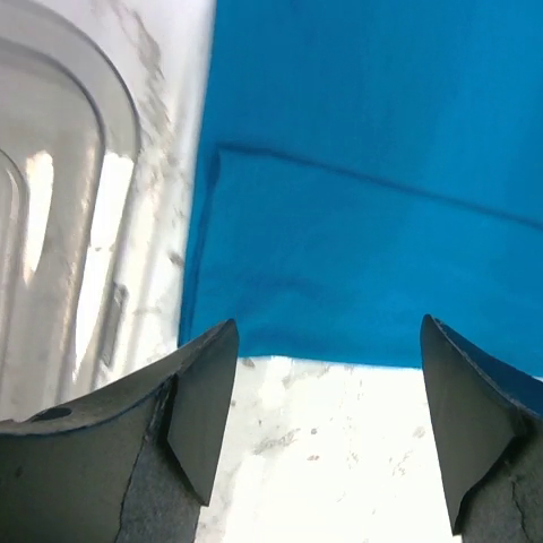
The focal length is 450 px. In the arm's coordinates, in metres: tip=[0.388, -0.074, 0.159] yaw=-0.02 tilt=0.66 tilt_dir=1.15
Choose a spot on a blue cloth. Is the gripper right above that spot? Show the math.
Blue cloth: pixel (465, 163)
Spot straight below the gripper: (263, 243)
Gap right in the picture: about 0.142 m
Gap up in the picture: about 0.048 m
Picture right, in the arm's axes = (cos(yaw), sin(yaw)) = (cos(-0.02), sin(-0.02)) = (1.000, -0.020)
Picture up, in the arm's axes = (-sin(yaw), cos(yaw)) = (0.020, 1.000)
Move = gap right * picture right + gap up * picture up = 0.142 * (1.000, -0.020) + 0.048 * (0.020, 1.000) = (0.143, 0.045) m
Target = tip + move = (0.388, -0.074) + (0.143, 0.045) = (0.531, -0.029) m
Distance to move = sqrt(0.143^2 + 0.045^2) = 0.150 m
Lined up (within 0.02 m)? 0.150 >= 0.02, so no
